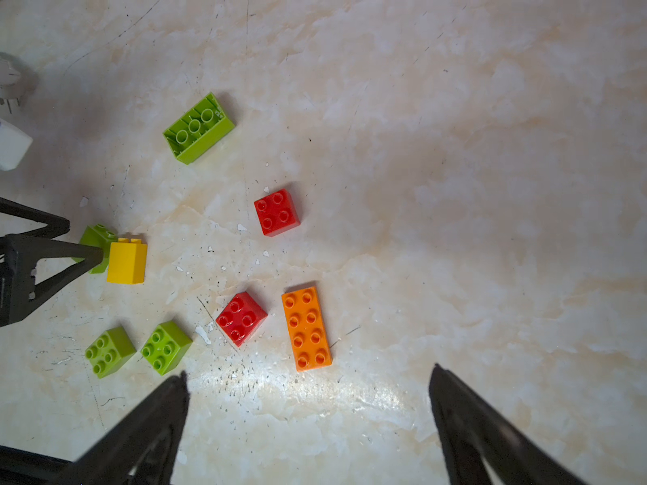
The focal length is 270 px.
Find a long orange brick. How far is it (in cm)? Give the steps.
Position in the image: (306, 328)
Endpoints: (289, 333), (324, 325)
Apparent span = √((324 - 289)² + (333 - 325)²) = 36 px
Physical span ≈ 3.2 cm
Distance = focal length · physical span / apparent span = 270 · 3.2 / 36 = 24.0 cm
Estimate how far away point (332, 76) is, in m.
0.267
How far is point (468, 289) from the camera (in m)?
0.225
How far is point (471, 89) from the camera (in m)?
0.239
